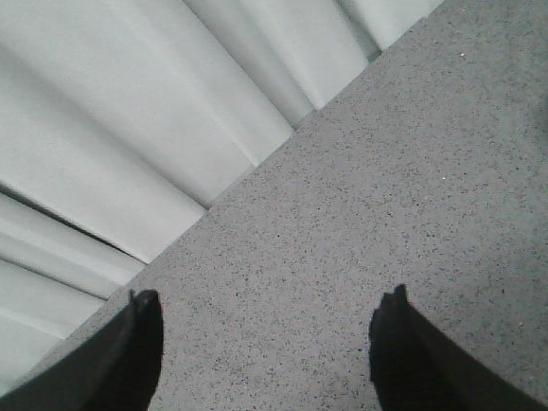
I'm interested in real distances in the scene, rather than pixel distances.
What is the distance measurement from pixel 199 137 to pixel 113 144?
0.316ft

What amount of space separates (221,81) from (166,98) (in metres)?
0.062

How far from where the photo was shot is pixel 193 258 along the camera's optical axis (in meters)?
0.582

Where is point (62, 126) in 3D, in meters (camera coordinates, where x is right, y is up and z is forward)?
(-0.206, 0.077, 0.455)

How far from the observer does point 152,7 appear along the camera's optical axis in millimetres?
409

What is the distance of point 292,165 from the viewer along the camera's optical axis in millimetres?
582

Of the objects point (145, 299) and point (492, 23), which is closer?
point (145, 299)

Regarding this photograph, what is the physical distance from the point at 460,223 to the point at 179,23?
12.81 inches

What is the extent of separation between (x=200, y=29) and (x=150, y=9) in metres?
0.060

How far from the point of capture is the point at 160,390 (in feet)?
1.682

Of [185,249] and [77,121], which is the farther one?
[185,249]

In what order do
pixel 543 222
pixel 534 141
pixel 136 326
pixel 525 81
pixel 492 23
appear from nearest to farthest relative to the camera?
pixel 136 326 < pixel 543 222 < pixel 534 141 < pixel 525 81 < pixel 492 23

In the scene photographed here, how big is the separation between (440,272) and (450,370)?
0.374 meters

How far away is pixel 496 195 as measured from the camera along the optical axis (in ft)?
1.456

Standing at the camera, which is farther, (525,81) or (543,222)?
(525,81)

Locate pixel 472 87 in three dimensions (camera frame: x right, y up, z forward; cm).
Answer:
(21.9, 13.0, 51.6)

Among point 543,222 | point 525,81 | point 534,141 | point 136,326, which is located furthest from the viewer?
point 525,81

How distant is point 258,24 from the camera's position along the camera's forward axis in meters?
0.491

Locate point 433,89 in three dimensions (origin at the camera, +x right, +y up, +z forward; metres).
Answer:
(0.184, 0.134, 0.539)

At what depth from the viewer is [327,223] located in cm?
51.7

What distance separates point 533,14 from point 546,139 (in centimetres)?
17.5

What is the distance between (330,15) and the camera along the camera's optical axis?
53.7 centimetres

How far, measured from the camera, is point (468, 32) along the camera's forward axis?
55.7 cm
